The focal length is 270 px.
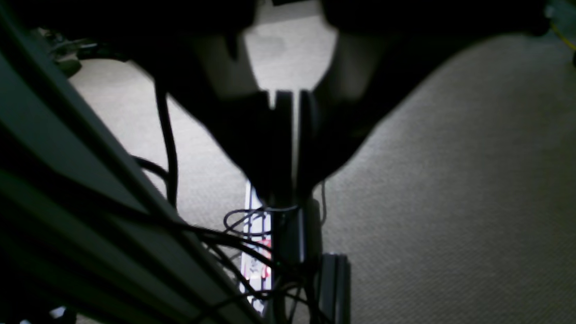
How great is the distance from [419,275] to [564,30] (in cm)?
121.6

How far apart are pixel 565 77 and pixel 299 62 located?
2.989 feet

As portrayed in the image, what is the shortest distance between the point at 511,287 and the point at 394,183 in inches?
11.06

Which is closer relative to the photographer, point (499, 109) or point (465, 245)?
point (465, 245)

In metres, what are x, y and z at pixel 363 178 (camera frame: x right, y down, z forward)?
(0.204, 0.045, 0.715)

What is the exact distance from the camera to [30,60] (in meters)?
0.103

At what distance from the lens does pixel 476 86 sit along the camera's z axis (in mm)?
902

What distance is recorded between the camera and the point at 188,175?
79.5 centimetres

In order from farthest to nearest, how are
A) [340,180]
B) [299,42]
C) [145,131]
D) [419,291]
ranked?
1. [299,42]
2. [145,131]
3. [340,180]
4. [419,291]

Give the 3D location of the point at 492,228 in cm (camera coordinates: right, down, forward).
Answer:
(43.3, 14.0, 59.6)

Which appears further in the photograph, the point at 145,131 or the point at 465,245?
the point at 145,131

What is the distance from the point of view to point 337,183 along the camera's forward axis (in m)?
0.714

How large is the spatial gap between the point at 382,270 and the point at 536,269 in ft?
0.927

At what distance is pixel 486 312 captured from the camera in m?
0.500

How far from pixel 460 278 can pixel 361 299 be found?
194 mm

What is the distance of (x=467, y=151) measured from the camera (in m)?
0.735

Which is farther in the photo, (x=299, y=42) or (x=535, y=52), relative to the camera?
(x=299, y=42)

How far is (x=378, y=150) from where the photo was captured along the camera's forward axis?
2.539ft

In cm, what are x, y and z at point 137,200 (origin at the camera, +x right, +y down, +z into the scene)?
(-8.6, 2.2, 15.7)

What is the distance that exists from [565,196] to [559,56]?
2.133 feet

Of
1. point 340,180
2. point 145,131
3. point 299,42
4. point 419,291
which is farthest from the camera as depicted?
point 299,42

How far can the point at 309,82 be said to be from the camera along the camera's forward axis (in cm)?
107.3

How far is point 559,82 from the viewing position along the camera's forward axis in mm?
866
